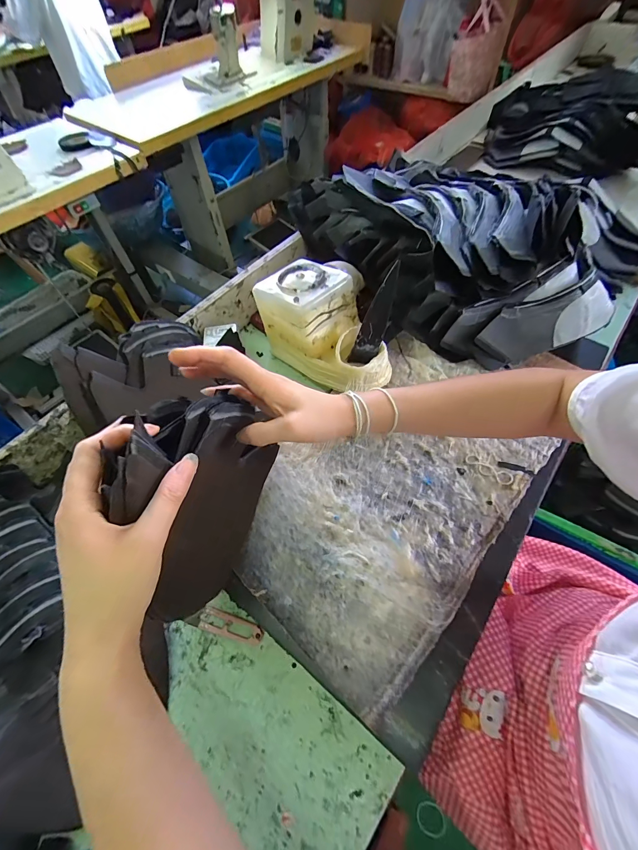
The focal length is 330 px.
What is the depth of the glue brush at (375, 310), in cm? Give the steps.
Edges: (399, 260), (357, 366)
True span parallel to the image plane ≈ 15.0 cm
Span in pixels = √((399 − 357)² + (366 − 260)²) = 114 px
Distance = focal length × true span / span in pixels = 330 × 15.0 / 114 = 43.4 cm
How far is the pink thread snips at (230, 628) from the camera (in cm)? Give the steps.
Edges: (198, 616), (264, 636)
True span parallel to the image plane ≈ 7.3 cm
Span in pixels = √((264 − 198)² + (636 − 616)²) = 69 px
Distance = focal length × true span / span in pixels = 330 × 7.3 / 69 = 34.9 cm
